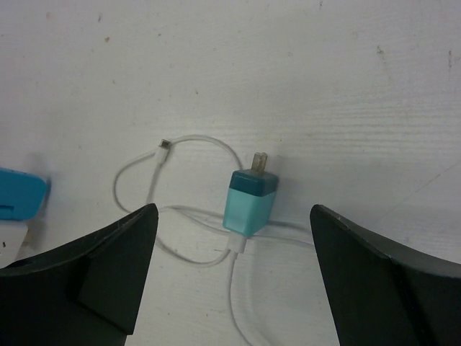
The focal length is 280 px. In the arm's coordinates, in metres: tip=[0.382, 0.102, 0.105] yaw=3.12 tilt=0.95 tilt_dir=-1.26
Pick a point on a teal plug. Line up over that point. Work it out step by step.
Teal plug: at (252, 187)
Going straight down, the gripper lands at: (282, 199)
Gap right in the picture ≈ -0.010 m
Gap up in the picture ≈ 0.011 m
Picture right, in the arm's axes = (cos(yaw), sin(yaw)) = (cos(3.12), sin(3.12)) = (-1.000, 0.022)
Picture up, in the arm's axes = (-sin(yaw), cos(yaw)) = (-0.022, -1.000)
Move = gap right × picture right + gap up × picture up = -0.010 × (-1.000, 0.022) + 0.011 × (-0.022, -1.000) = (0.010, -0.011) m
Target = tip + move = (0.382, 0.102) + (0.010, -0.011) = (0.392, 0.091) m
Length of the move = √(0.010² + (-0.011)²) = 0.015 m
Lined up already (within 0.02 m)? 0.015 < 0.02, so yes
